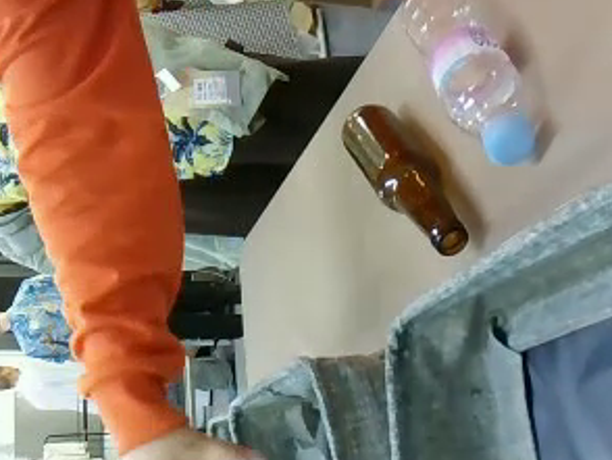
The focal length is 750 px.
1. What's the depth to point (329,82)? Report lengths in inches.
51.1 in
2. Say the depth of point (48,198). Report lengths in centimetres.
60.7 cm
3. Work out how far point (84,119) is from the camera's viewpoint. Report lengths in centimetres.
61.0 cm
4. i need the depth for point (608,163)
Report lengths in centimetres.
39.9 cm
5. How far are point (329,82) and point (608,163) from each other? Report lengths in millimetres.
933 mm
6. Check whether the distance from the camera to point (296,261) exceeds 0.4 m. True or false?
True
